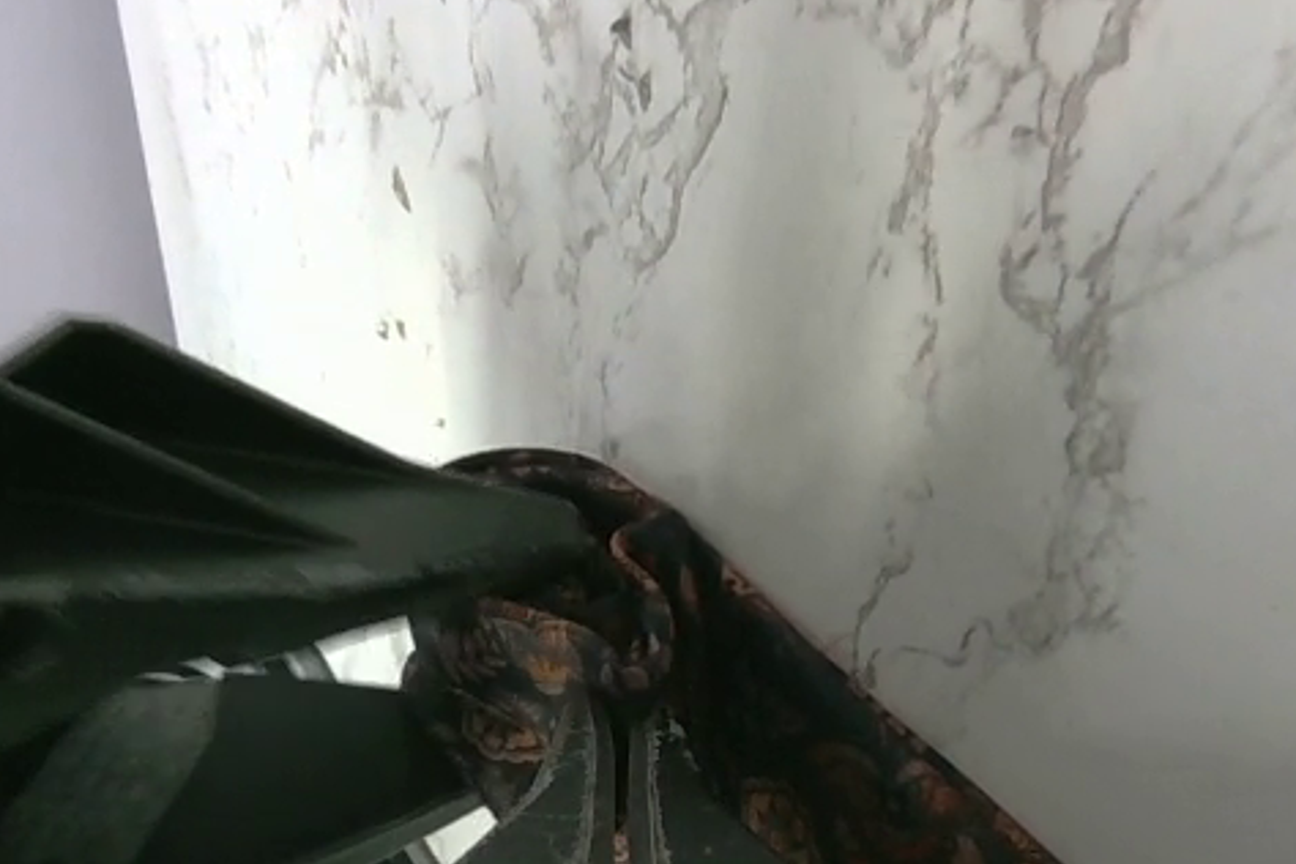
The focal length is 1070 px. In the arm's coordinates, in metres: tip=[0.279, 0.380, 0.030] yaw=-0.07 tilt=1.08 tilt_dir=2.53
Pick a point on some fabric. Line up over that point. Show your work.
Fabric: pixel (827, 777)
Going straight down, the gripper lands at: (709, 699)
Offset right in the image ≈ 0.025 m
Offset up in the image ≈ 0.001 m
Image right, in the arm's axes = (cos(yaw), sin(yaw)) = (cos(-0.07), sin(-0.07)) = (0.998, -0.070)
Image up, in the arm's axes = (-sin(yaw), cos(yaw)) = (0.070, 0.998)
Move = offset right · image right + offset up · image up = 0.025 · (0.998, -0.070) + 0.001 · (0.070, 0.998) = (0.025, -0.001) m
Goal = tip + move = (0.279, 0.380) + (0.025, -0.001) = (0.304, 0.379) m
Distance to move = √(0.025² + (-0.001)²) = 0.025 m
Lined up to begin with (within 0.02 m)? 0.025 ≥ 0.02, so no
